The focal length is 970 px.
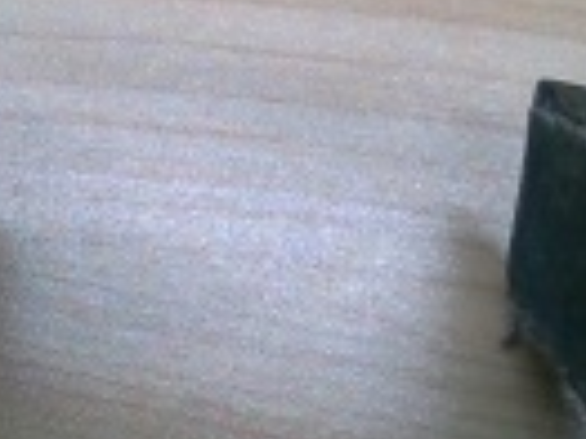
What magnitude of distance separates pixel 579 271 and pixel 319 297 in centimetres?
3.0

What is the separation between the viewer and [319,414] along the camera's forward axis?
0.339 feet

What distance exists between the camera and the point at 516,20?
12.5 cm

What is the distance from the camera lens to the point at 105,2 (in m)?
0.12

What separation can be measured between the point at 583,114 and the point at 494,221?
0.03 metres

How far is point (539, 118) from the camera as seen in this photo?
0.303 ft

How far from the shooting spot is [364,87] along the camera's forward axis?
0.390 ft

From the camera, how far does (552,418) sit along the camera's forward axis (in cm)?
10.7

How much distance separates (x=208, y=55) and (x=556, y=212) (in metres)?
0.05

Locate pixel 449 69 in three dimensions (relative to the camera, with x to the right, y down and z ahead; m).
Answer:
(0.019, -0.019, 0.121)

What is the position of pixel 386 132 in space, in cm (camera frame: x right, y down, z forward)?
(1.1, -1.1, 11.7)

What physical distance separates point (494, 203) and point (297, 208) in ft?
0.07

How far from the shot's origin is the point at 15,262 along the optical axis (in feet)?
0.34

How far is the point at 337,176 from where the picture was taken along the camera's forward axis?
0.11 m

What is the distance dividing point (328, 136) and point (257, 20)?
0.059 feet

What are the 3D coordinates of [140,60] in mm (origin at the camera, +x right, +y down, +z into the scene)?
(-19, -19, 116)

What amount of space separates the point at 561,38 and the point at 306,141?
0.04 meters

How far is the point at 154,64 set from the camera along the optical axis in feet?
0.38
